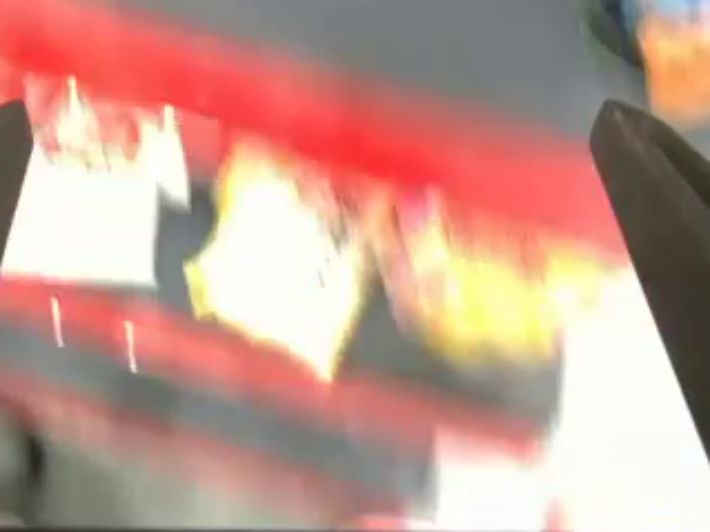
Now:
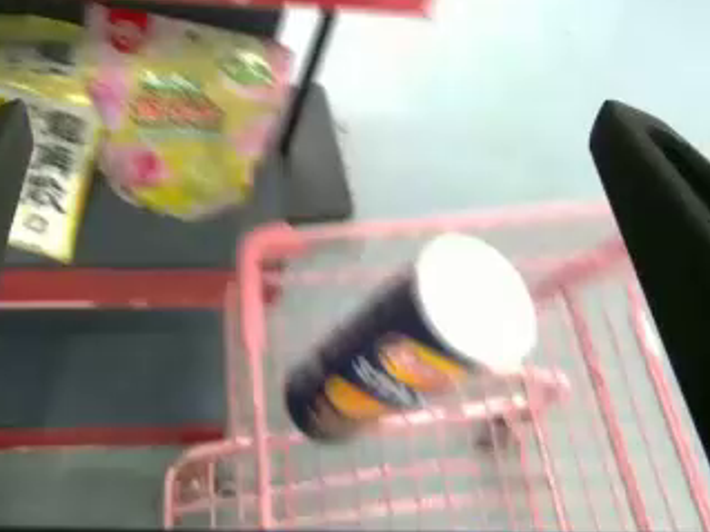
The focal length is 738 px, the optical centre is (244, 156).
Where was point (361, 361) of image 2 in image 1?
out of view
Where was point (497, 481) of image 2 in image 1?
out of view
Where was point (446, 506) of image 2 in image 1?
out of view
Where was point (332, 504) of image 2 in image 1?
out of view
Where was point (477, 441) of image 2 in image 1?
out of view
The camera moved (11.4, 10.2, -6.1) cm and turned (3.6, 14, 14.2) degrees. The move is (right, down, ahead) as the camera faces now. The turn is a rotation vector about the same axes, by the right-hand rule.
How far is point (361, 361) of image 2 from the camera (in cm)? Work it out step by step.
Match in image 1: out of view, so can't triangulate
Depth ≈ 43.4 cm
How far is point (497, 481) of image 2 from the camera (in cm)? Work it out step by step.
Match in image 1: out of view, so can't triangulate
Depth ≈ 110.2 cm
